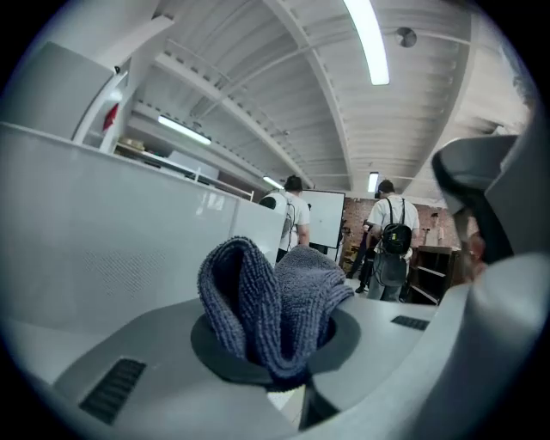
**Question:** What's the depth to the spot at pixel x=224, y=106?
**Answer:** It's roughly 168.3 centimetres from the lens.

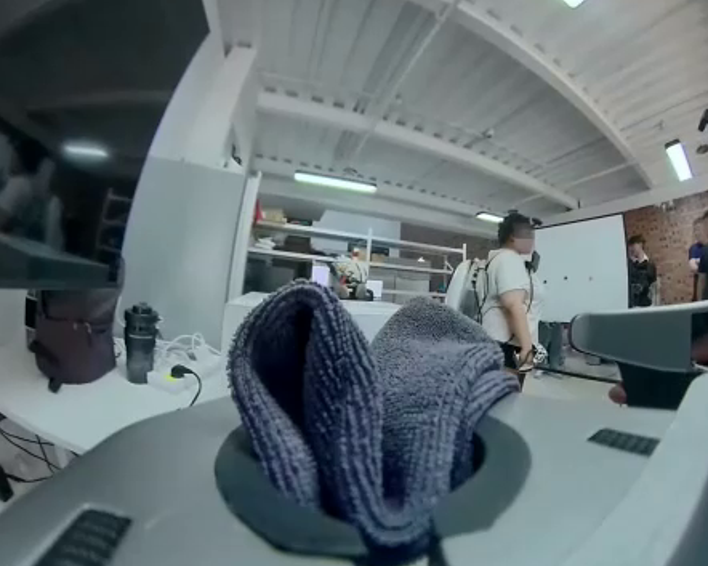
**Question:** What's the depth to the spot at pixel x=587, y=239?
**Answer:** It's roughly 153.3 centimetres from the lens.

